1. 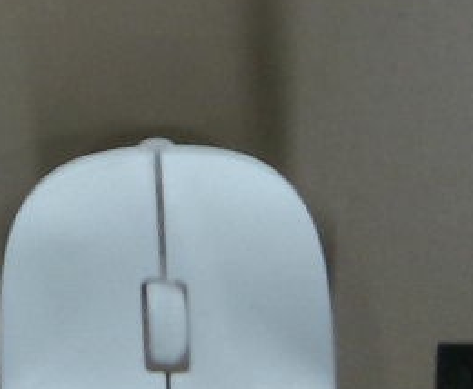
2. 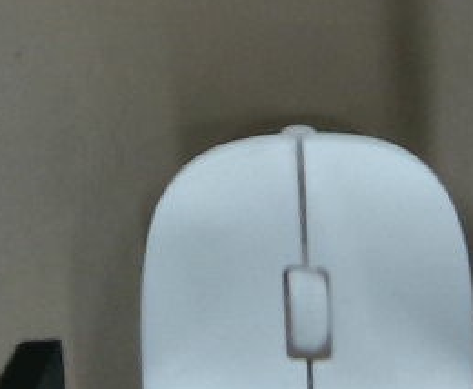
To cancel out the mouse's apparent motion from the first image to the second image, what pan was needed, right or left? right
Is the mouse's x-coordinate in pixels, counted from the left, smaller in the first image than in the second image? yes
